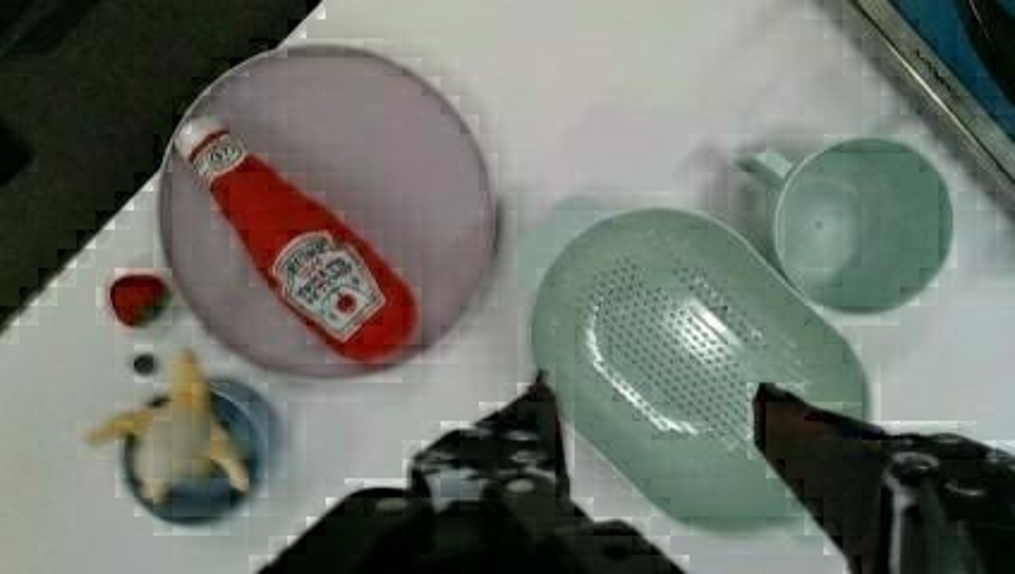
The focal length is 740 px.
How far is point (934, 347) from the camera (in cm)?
59.4
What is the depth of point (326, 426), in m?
0.582
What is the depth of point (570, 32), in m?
0.586
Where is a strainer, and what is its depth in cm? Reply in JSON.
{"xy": [695, 359], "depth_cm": 56.7}
